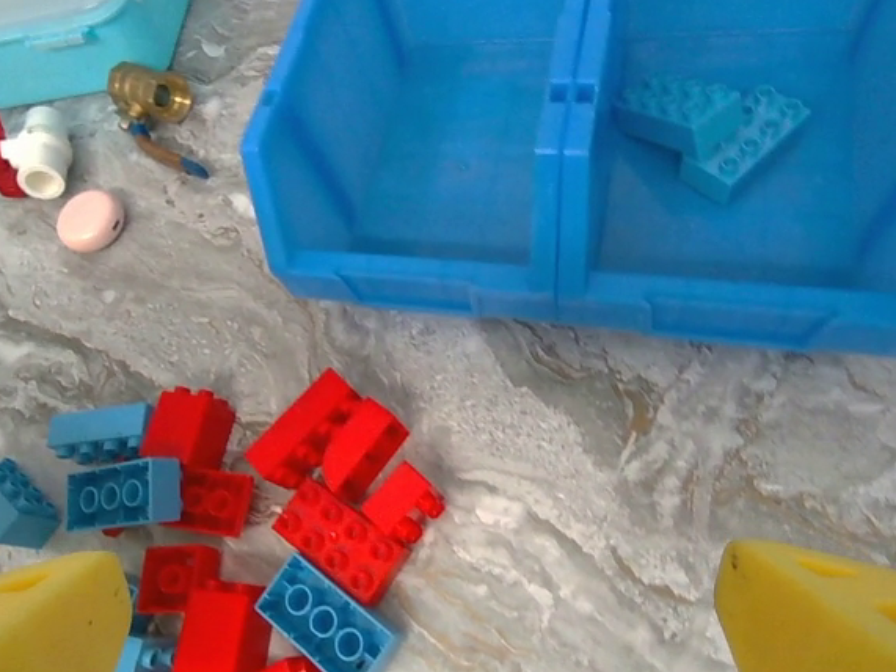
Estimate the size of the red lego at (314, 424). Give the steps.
Real span ≈ 6.3 cm
Endpoints: (263, 476), (351, 388)
Span in pixels = √((351 - 263)² + (476 - 388)²) = 124 px
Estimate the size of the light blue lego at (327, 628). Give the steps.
Real span ≈ 6.7 cm
Endpoints: (270, 583), (381, 670)
Span in pixels = √((381 - 270)² + (670 - 583)²) = 141 px
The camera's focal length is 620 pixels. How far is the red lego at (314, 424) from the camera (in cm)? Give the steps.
Depth = focal length · real span / span in pixels = 620 · 6.3 / 124 = 31.5 cm
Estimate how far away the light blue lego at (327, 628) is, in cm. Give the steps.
Depth = focal length · real span / span in pixels = 620 · 6.7 / 141 = 29.5 cm
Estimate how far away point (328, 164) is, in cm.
35.5
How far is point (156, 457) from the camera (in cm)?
31.0
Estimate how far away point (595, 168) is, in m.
0.270
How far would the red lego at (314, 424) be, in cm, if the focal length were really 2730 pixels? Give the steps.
Depth = focal length · real span / span in pixels = 2730 · 6.3 / 124 = 138.7 cm
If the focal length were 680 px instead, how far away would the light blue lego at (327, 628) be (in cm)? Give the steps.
Depth = focal length · real span / span in pixels = 680 · 6.7 / 141 = 32.3 cm
